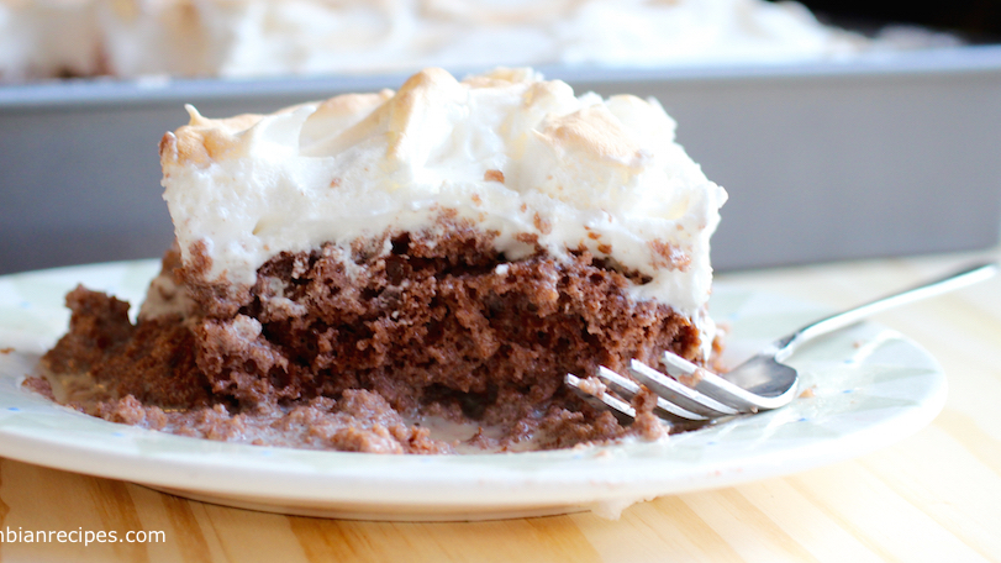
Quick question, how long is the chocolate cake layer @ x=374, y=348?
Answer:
103 millimetres
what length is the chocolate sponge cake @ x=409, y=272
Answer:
110 millimetres
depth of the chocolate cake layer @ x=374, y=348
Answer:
275 millimetres
